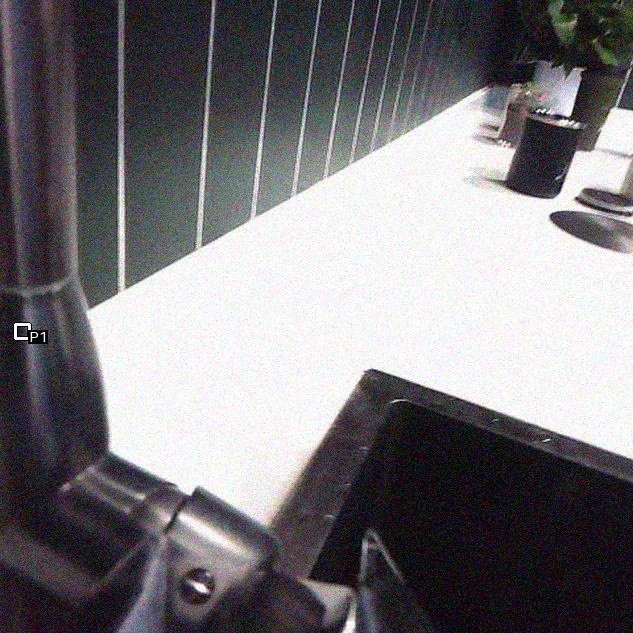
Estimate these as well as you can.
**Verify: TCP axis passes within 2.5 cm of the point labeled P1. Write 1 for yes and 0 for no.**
0

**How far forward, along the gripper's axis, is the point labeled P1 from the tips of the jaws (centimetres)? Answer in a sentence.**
Only counting the approach direction, the point labeled P1 is forward of the fingertip plane by 5.5 cm.

